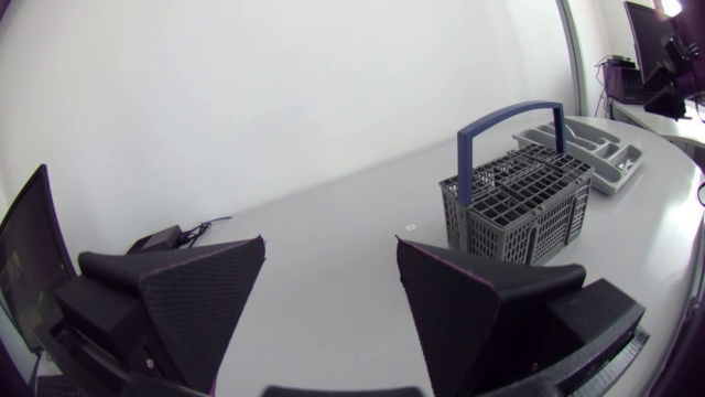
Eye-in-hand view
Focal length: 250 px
[request] Find the depth of the surface at 376,354. Answer in cm.
[reply] 24.7
[request] Find the depth of the surface at 283,96. Answer in cm.
[reply] 72.1
[request] Find the depth of the surface at 453,132. Answer in cm.
[reply] 85.3
[request] Find the depth of the surface at 296,378. Answer in cm.
[reply] 23.5
[request] Find the depth of the surface at 310,95. Answer in cm.
[reply] 73.3
